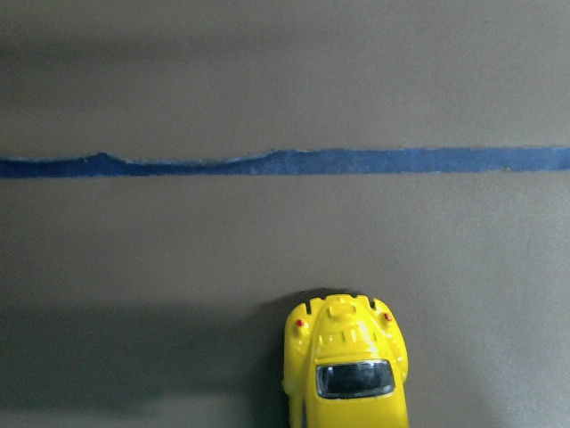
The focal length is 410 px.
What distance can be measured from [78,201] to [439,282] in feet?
0.484

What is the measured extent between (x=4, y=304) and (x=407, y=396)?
0.169 metres

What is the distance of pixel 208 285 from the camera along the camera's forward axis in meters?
0.165

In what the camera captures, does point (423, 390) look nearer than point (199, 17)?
No

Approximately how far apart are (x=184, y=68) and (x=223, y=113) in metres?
0.021

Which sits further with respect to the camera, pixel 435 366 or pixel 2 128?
pixel 435 366

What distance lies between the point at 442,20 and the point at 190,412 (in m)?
0.186

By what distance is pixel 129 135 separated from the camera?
0.509ft

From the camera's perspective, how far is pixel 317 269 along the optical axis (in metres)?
0.167

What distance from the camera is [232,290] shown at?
166 millimetres

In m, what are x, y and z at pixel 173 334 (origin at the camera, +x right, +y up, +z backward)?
(-0.046, -0.049, -0.167)

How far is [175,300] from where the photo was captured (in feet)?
0.541

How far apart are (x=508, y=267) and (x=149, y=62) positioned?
0.165 metres

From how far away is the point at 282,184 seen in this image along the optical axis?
16.2 cm

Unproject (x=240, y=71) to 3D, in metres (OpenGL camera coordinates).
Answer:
(-0.017, 0.053, -0.155)

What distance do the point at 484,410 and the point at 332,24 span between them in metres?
0.175

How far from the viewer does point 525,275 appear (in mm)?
174

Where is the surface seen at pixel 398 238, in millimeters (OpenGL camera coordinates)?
(46, -11, -168)

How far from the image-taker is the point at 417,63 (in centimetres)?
15.9

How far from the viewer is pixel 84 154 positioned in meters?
0.155
